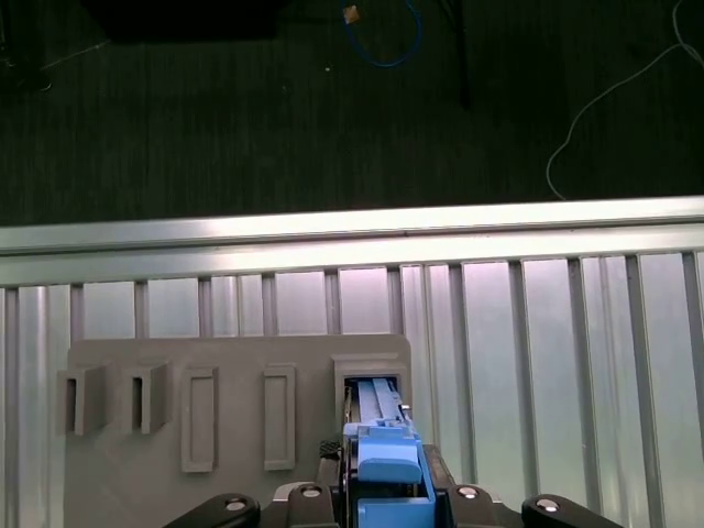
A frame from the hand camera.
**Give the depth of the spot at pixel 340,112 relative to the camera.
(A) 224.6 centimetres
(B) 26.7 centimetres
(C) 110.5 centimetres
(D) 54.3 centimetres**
C

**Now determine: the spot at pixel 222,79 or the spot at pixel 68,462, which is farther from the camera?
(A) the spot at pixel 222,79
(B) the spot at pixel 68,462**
A

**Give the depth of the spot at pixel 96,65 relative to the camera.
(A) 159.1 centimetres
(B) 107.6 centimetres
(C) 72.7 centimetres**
B

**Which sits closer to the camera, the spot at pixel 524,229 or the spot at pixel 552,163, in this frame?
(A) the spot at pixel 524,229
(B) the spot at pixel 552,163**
A

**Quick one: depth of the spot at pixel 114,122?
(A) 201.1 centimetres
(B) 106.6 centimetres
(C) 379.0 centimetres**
B

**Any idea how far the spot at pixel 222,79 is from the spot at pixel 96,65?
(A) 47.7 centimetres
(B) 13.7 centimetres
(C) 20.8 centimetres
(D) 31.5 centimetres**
D

